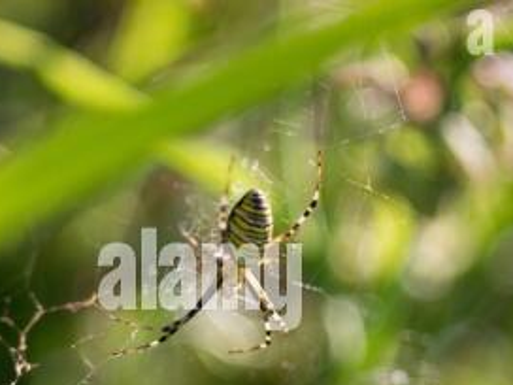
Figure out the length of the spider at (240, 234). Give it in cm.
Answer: 4.4
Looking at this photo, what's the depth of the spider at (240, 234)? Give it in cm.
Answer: 27.3
